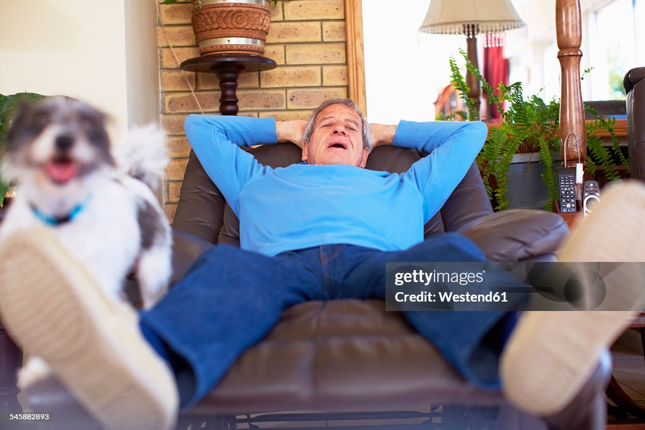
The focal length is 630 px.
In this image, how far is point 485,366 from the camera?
1.04 meters

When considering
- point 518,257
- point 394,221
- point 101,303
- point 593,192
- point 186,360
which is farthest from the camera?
point 593,192

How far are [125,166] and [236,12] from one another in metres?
1.94

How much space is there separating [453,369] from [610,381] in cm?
115

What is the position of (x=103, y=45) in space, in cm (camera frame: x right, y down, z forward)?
(-95, -74, 274)

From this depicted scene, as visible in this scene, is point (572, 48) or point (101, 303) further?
point (572, 48)

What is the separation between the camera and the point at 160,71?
3.26 metres

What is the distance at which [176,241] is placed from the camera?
121 cm

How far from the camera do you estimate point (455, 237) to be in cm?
128

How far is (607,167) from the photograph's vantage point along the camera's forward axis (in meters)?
2.47

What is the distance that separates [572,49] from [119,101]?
186 centimetres

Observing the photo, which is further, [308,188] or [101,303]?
[308,188]

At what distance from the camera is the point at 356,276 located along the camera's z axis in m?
1.52

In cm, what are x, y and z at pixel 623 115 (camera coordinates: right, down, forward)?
(152, -50, 317)

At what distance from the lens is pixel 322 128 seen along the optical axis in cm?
216

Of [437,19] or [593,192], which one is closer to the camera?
[593,192]

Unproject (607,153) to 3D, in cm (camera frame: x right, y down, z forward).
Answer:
(112, -24, 248)

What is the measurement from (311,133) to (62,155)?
1.46m

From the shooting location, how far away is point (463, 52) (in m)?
2.73

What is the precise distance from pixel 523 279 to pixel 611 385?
0.92 m

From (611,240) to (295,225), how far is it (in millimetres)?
958

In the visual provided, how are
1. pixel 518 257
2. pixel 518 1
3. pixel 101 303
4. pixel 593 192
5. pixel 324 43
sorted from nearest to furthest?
1. pixel 101 303
2. pixel 518 257
3. pixel 593 192
4. pixel 324 43
5. pixel 518 1

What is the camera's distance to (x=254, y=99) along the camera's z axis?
129 inches
